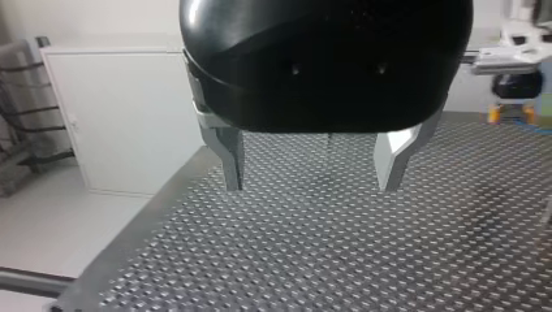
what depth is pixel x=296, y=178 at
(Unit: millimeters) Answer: roughly 681 mm
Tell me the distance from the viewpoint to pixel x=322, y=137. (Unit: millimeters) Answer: roughly 821 mm
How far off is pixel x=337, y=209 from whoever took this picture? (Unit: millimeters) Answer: roughly 597 mm
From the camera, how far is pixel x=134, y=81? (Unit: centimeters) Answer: roughly 157.1 cm
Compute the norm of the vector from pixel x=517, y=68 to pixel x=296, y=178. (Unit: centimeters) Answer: roughly 36.1 cm
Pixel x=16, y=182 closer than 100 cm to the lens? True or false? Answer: false
